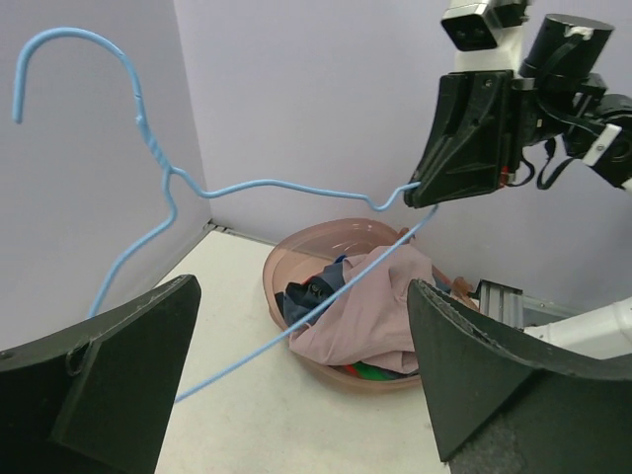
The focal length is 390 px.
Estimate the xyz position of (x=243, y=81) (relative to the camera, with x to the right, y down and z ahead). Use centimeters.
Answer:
(-15.3, -34.7, 84.0)

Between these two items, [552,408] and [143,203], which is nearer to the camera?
[552,408]

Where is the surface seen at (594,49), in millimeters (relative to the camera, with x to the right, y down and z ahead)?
(240, -163, 328)

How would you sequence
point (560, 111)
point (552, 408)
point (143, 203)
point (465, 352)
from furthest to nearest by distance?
point (143, 203)
point (560, 111)
point (465, 352)
point (552, 408)

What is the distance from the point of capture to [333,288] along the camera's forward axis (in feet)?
2.28

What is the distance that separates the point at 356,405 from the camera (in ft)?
2.20

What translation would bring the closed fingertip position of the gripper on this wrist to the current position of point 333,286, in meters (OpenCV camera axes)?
(0.040, 0.064, 0.549)

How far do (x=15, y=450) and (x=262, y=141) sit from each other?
2.930 ft

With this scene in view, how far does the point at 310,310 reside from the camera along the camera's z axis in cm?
67.8

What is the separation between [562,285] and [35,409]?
96.7 cm

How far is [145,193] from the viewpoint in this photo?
856mm

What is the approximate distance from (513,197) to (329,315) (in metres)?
0.45

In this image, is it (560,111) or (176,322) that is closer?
(176,322)

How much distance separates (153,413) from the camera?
4.35 inches

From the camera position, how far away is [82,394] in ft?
0.25

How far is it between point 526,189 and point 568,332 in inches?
12.39

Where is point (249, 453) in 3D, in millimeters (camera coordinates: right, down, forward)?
(-102, 334, 606)

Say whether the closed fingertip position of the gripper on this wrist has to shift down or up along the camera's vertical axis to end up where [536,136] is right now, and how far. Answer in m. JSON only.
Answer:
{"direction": "up", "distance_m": 0.115}

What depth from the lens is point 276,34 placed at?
0.75 metres

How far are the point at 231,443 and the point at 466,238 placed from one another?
62.2cm

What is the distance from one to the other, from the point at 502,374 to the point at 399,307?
22.31 inches

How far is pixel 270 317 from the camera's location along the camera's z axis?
0.83 m

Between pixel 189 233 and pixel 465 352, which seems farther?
pixel 189 233

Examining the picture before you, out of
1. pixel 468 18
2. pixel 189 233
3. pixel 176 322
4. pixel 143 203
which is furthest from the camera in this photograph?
pixel 189 233

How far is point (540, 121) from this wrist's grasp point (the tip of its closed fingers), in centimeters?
32.6

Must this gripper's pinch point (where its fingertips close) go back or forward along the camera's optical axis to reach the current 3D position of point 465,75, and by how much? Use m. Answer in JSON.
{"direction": "forward", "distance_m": 0.182}

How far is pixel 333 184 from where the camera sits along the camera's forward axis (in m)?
0.90
